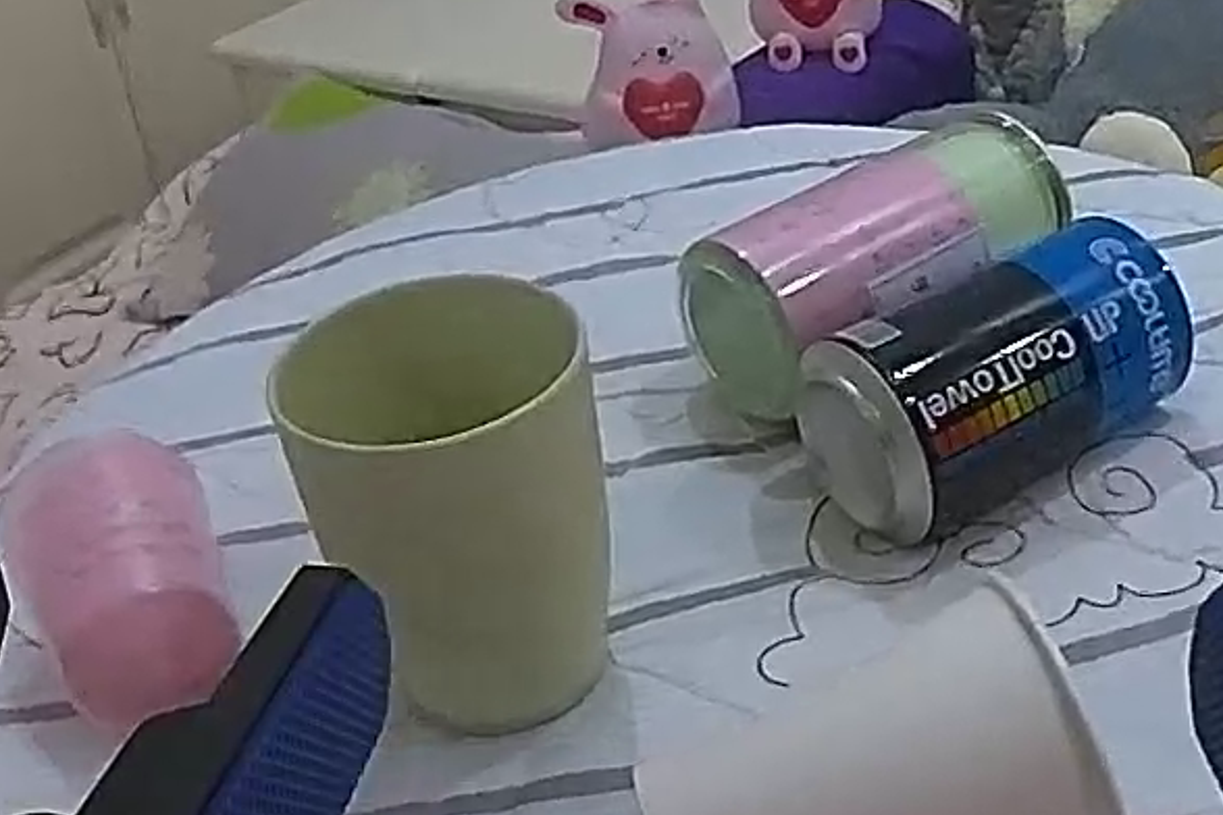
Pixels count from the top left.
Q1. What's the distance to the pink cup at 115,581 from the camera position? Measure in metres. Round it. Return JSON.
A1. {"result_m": 0.30}

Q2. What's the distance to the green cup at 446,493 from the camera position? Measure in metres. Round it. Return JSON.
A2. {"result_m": 0.27}

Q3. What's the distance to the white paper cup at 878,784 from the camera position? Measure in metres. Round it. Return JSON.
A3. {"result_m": 0.23}

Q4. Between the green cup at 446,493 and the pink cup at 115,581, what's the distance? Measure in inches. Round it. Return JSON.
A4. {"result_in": 4}

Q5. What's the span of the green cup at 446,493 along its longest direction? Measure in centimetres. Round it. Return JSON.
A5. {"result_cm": 12}

